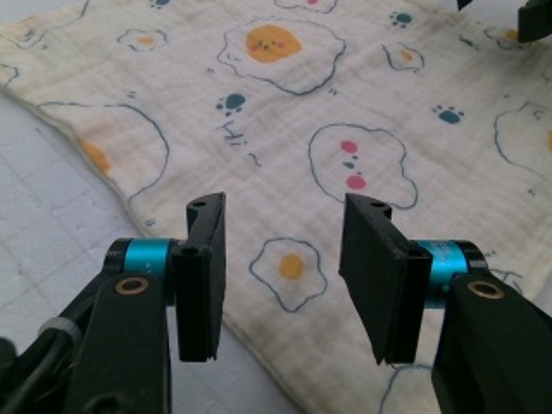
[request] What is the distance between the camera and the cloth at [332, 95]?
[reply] The cloth at [332, 95] lies at roughly 21.1 centimetres from the camera.
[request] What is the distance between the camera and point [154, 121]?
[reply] Point [154, 121] lies at roughly 17.9 centimetres from the camera.
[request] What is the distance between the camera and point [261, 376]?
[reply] Point [261, 376] lies at roughly 11.7 centimetres from the camera.
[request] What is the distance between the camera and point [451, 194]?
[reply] Point [451, 194] lies at roughly 17.8 centimetres from the camera.
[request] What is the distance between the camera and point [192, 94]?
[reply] Point [192, 94] lies at roughly 19.5 centimetres from the camera.
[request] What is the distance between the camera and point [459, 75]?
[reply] Point [459, 75] lies at roughly 24.2 centimetres from the camera.
